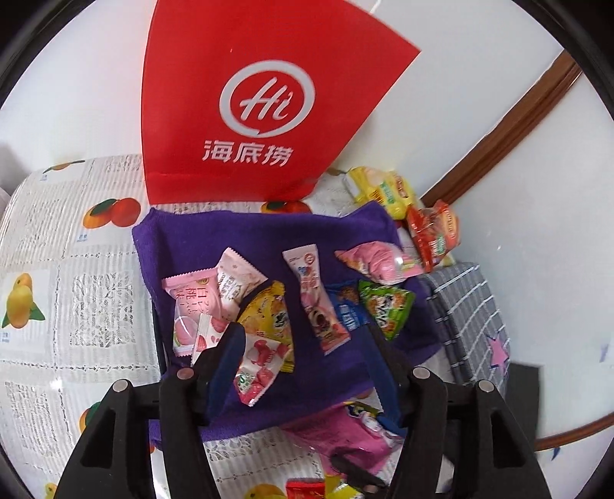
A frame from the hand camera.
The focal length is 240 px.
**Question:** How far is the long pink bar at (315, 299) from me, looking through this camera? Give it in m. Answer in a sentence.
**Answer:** In camera coordinates, the long pink bar at (315, 299) has a depth of 0.249 metres.

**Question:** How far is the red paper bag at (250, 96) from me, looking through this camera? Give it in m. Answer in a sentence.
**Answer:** In camera coordinates, the red paper bag at (250, 96) has a depth of 0.160 metres.

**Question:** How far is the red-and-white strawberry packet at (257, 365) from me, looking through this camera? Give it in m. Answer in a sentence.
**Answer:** In camera coordinates, the red-and-white strawberry packet at (257, 365) has a depth of 0.183 metres.

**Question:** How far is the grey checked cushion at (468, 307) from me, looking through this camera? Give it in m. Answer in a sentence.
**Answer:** In camera coordinates, the grey checked cushion at (468, 307) has a depth of 0.386 metres.

